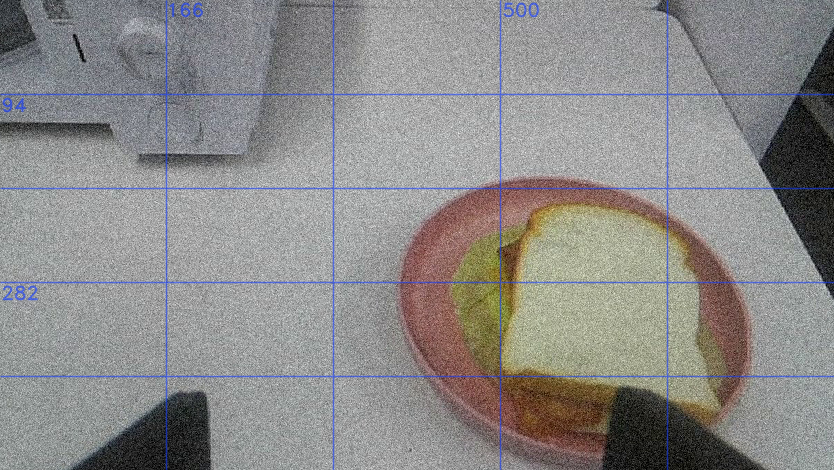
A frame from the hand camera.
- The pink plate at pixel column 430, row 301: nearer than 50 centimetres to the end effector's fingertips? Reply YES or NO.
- YES
